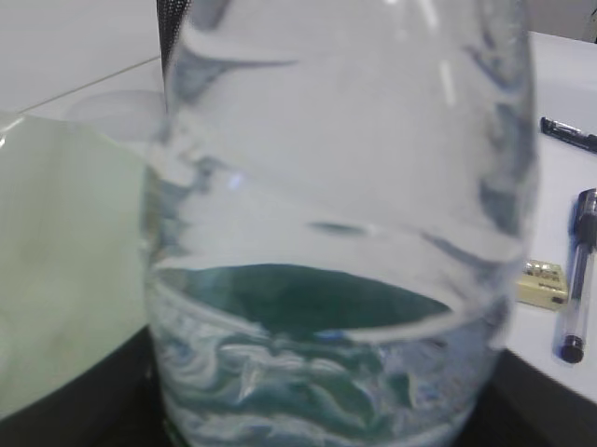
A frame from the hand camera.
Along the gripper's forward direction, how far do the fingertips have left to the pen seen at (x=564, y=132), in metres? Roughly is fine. About 0.29 m
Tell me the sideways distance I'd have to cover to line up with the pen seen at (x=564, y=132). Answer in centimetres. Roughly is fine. Right by 22 cm
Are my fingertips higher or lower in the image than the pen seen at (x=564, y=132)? Lower
